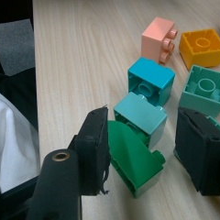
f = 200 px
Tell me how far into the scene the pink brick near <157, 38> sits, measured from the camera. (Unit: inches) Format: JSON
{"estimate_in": 6.7}
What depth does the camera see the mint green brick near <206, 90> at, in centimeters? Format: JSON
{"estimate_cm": 15.6}
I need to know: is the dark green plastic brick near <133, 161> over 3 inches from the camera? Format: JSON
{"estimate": true}
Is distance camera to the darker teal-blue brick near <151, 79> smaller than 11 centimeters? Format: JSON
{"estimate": false}
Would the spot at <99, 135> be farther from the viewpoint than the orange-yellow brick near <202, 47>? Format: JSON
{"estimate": false}
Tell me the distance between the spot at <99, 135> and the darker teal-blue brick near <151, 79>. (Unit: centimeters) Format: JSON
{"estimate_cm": 8.3}
